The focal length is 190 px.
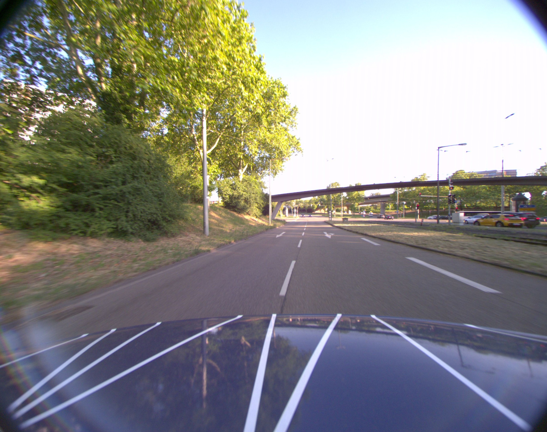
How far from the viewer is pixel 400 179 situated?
3377cm

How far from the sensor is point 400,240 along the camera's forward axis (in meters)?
10.2

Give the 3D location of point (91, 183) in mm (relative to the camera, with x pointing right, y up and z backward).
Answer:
(-6903, 1286, -7228)

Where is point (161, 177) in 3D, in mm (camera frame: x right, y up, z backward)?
(-6665, 2377, -11363)

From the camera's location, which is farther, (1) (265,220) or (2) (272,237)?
(1) (265,220)

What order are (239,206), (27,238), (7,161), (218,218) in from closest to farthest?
(27,238) < (7,161) < (218,218) < (239,206)

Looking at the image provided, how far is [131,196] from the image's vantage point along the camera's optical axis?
830cm

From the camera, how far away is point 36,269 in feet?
16.8

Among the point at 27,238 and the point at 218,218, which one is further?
the point at 218,218

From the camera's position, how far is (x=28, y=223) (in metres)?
5.77

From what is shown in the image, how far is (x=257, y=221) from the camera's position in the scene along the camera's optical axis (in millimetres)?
28433

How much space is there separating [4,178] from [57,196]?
1382 mm

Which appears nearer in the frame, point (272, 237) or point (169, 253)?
point (169, 253)

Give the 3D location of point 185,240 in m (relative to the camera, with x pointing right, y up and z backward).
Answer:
(-4.94, -1.25, -10.70)

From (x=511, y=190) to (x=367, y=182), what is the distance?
72814 mm

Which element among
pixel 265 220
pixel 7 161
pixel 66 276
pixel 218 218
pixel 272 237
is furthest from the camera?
pixel 265 220

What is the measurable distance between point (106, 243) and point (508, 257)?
45.2 ft

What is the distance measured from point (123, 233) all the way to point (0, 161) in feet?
12.8

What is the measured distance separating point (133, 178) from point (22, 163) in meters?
3.51

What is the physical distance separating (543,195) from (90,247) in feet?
335

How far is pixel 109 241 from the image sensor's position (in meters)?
7.86

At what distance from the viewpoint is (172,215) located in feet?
33.1

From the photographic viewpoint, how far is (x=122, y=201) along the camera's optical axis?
819cm
